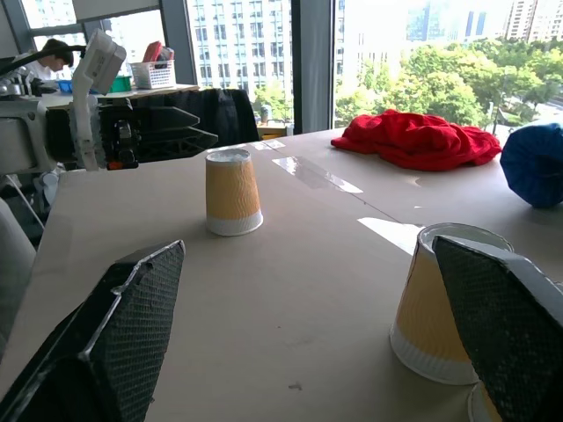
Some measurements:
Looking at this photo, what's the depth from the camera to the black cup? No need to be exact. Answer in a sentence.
I can't tell, because I don't see any black cup.
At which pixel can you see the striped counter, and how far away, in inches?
I can't find the striped counter in this picture.
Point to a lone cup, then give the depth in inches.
[234, 192], 15 inches
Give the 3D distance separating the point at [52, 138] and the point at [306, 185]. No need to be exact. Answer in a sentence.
It's about 13 inches.
